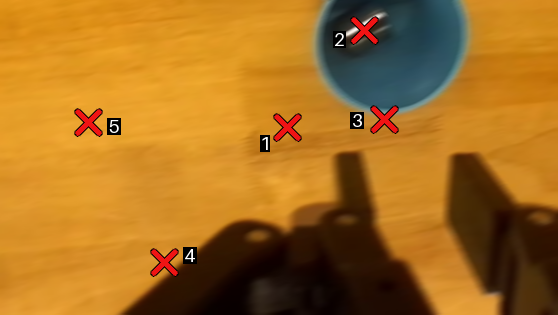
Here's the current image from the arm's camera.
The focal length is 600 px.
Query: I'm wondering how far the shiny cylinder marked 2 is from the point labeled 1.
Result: Around 87 mm, point to point.
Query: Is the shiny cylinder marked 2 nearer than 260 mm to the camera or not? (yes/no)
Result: no
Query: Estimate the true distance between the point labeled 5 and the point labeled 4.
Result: Approximately 120 mm.
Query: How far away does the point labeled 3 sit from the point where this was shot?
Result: The depth is 405 mm.
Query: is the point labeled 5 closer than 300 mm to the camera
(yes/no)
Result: no
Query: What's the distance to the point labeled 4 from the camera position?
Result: 454 mm from the camera.
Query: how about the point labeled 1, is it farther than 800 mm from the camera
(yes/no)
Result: no
